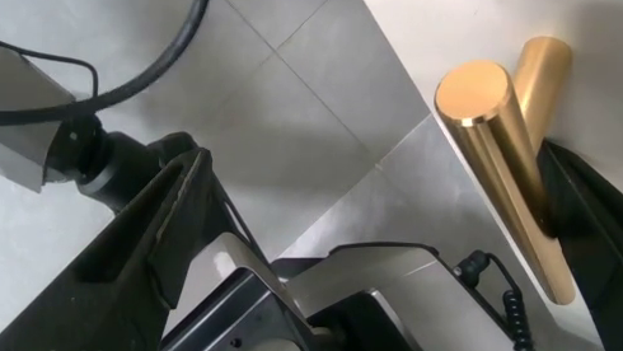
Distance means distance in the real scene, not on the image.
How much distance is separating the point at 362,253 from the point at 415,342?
169 mm

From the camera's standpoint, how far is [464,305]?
678 millimetres

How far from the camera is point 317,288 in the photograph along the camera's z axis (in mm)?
754

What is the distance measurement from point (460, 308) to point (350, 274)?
193mm

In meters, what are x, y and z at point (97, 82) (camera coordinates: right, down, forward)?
(-0.344, -0.151, 0.701)

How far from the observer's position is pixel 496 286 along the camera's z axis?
0.716m

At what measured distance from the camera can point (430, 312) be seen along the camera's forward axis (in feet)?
2.263

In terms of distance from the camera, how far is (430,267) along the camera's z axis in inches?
27.74

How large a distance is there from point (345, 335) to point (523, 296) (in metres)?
0.309

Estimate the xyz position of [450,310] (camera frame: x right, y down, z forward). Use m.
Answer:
(0.229, 0.222, 0.682)

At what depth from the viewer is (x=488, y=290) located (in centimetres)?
71.5

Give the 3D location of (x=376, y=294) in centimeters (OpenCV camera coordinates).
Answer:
(11.2, 20.2, 71.5)

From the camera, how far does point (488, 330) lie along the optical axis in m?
0.663

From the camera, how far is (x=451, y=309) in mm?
682

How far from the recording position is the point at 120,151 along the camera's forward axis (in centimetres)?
58.0
